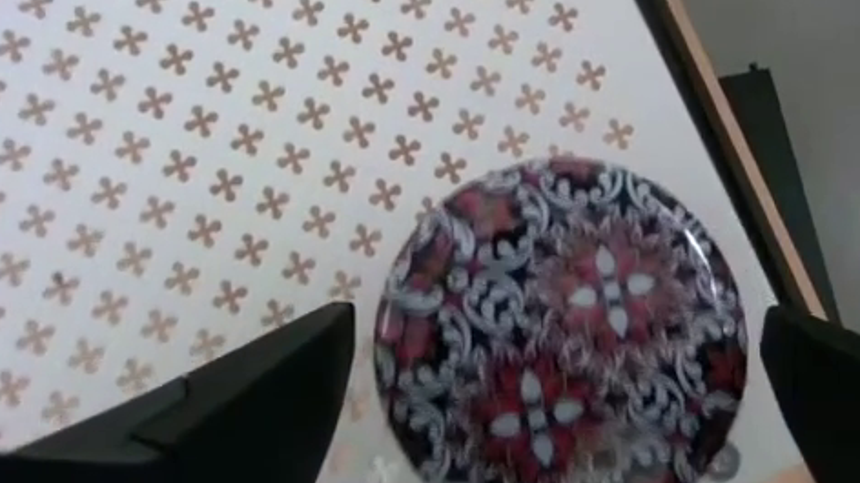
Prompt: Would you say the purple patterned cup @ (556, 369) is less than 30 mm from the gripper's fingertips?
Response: Yes.

